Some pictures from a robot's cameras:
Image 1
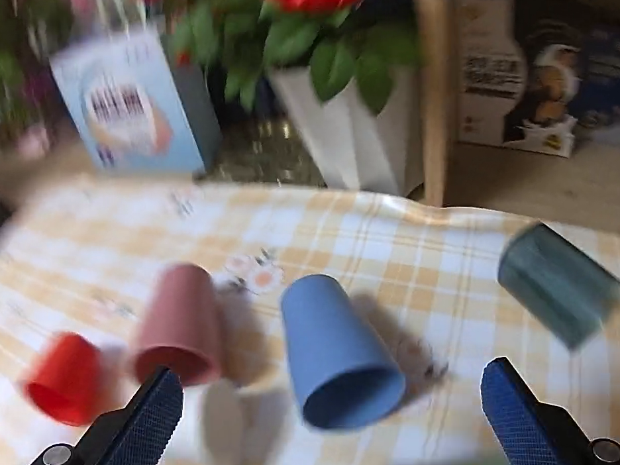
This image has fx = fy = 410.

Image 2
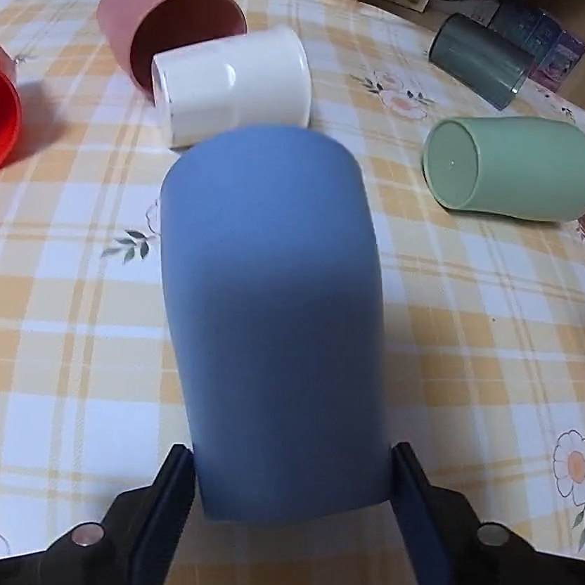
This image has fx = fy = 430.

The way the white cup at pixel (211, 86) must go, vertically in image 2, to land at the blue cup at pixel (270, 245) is down.
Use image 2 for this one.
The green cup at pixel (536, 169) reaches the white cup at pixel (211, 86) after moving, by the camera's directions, 17.7 centimeters to the left, 1.5 centimeters up and 3.8 centimeters back.
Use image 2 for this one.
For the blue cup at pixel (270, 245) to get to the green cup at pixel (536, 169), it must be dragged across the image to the right.
